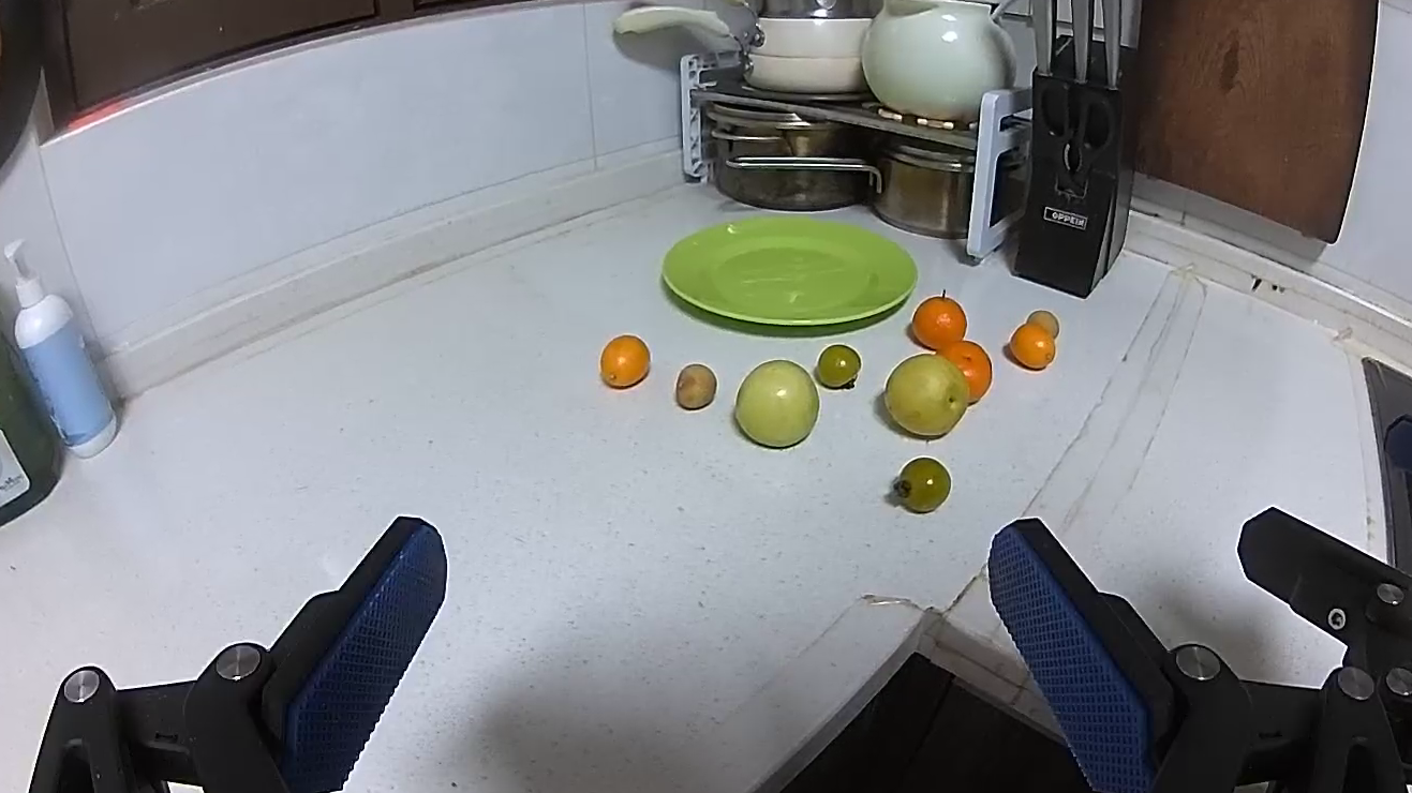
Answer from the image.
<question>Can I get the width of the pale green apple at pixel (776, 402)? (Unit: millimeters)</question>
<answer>49 mm</answer>
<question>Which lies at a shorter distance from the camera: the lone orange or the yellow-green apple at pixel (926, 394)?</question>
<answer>The yellow-green apple</answer>
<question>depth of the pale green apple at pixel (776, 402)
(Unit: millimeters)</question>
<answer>373 mm</answer>
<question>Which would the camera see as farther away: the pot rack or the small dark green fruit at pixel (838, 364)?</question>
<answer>The pot rack</answer>
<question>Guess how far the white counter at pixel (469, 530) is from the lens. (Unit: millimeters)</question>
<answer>328 mm</answer>
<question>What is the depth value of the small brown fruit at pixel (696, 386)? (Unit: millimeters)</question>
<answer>418 mm</answer>
